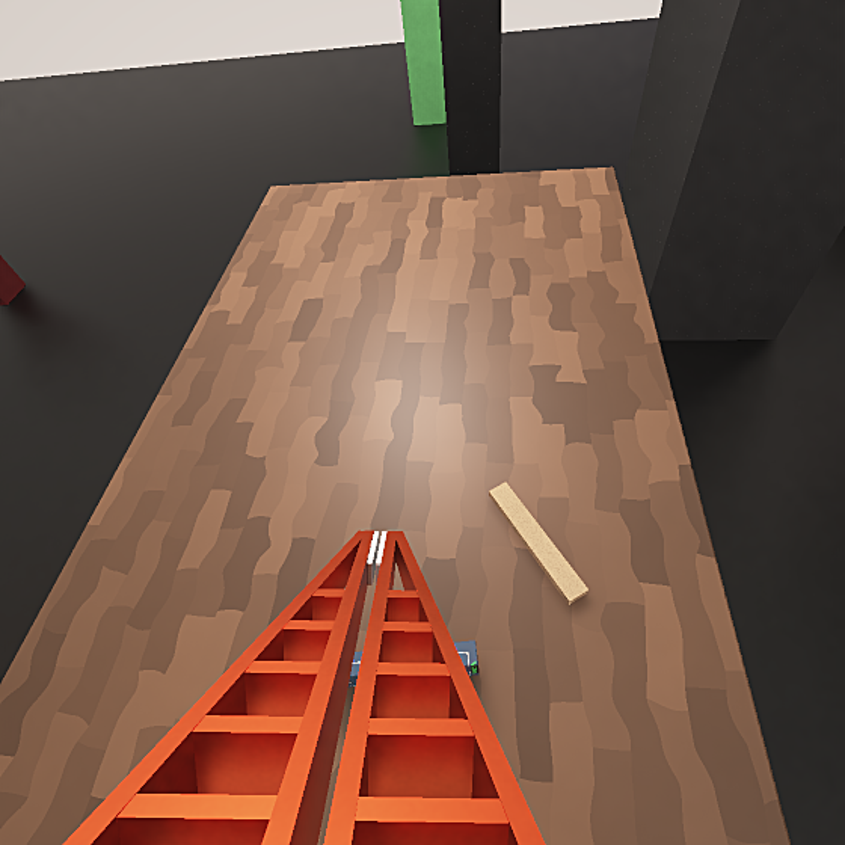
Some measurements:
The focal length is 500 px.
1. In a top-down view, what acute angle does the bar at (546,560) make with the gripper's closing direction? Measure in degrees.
61
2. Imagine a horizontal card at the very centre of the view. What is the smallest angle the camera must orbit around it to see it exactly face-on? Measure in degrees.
38
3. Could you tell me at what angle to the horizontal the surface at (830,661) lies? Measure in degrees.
0
